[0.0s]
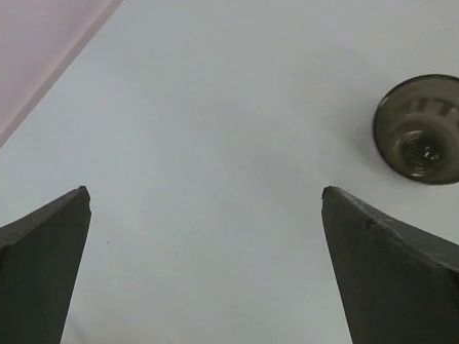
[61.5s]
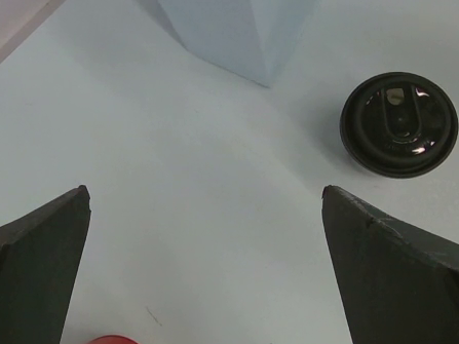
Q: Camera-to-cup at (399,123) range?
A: 320mm
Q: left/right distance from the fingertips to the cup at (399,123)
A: 156mm to the right
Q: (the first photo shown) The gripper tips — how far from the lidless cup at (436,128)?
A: 324mm
